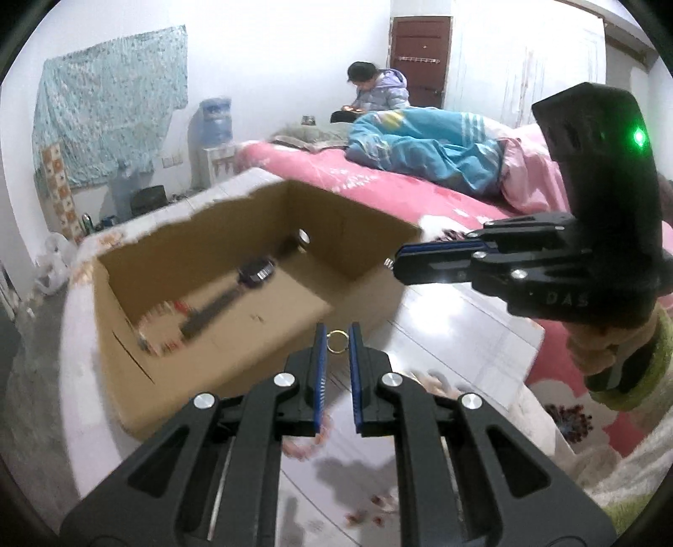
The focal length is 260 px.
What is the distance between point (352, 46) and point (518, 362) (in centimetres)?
294.9

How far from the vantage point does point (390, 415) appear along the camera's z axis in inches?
2.58

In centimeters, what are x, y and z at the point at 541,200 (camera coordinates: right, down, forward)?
(49.3, -16.9, 46.9)

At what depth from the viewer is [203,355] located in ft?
0.782

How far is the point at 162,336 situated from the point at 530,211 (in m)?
0.760

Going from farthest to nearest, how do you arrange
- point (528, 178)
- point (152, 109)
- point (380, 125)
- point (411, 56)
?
point (411, 56) > point (152, 109) > point (380, 125) > point (528, 178)

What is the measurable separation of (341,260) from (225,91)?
199.5 cm

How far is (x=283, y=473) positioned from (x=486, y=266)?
0.675 ft

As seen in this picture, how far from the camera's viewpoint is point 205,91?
1415 mm

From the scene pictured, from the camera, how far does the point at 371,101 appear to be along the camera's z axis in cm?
155.3

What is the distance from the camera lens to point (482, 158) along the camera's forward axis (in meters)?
0.569

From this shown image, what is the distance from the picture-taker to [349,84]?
2.188 metres

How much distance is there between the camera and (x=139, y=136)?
4.156 ft

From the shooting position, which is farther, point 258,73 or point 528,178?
point 258,73

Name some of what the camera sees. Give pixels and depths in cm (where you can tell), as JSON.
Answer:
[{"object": "person", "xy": [379, 91], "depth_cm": 148.0}, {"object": "glossy floral cover", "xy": [446, 333], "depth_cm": 28.2}, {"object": "pink bead bracelet", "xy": [305, 446]}, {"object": "beaded bracelet", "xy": [158, 337]}, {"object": "small gold ring", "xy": [337, 342]}, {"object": "open cardboard box", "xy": [189, 379], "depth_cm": 21.4}]

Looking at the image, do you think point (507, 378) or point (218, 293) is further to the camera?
point (218, 293)

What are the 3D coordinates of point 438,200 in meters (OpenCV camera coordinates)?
(0.226, -0.156, 0.542)

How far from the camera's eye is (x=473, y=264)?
0.361 ft
